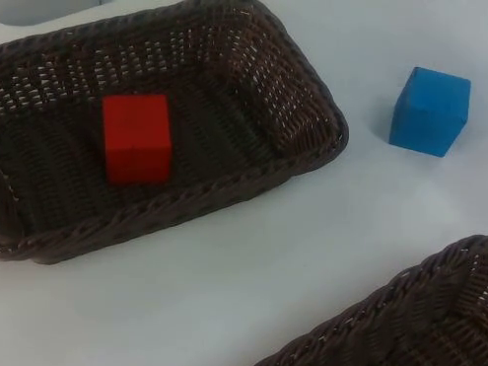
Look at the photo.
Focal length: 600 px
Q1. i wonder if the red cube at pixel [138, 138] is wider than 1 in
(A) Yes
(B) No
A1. (A) Yes

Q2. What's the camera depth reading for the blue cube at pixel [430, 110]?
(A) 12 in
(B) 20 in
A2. (B) 20 in

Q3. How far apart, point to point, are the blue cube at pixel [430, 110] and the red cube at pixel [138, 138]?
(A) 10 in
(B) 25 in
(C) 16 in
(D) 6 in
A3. (A) 10 in

